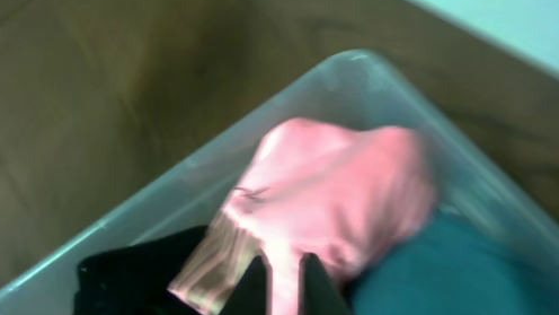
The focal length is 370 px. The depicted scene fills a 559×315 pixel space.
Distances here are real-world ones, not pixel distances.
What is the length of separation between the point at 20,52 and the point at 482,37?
73.0 cm

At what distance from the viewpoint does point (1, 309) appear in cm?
28.7

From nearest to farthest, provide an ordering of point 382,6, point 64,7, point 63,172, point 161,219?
point 161,219
point 382,6
point 63,172
point 64,7

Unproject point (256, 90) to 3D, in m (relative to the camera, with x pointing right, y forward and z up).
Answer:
(-0.028, 0.451, 0.082)

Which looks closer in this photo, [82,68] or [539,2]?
[539,2]

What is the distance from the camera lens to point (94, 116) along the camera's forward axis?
1.712 ft

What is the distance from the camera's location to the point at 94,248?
0.287 m

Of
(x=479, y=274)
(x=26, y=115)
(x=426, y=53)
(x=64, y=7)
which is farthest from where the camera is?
(x=64, y=7)

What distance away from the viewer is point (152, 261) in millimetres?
279

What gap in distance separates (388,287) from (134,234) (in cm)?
19.8

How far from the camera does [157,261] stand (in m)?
0.279

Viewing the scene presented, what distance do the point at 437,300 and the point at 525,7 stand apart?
0.283 meters

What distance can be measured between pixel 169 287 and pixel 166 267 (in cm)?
2.0

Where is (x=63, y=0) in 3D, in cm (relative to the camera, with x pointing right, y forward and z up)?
(-40.0, 67.1, 29.1)

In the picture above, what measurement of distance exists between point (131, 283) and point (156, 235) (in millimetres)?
50

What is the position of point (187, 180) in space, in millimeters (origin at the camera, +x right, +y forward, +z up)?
(-70, 281, -17)

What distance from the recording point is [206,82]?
482mm

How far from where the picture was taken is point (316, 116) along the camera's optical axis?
0.289 m

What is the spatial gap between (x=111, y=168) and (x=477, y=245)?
1.394ft

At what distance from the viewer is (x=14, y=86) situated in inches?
24.02

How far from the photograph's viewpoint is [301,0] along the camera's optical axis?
488mm

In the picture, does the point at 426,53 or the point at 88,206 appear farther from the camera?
the point at 88,206

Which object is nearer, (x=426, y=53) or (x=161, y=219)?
(x=161, y=219)
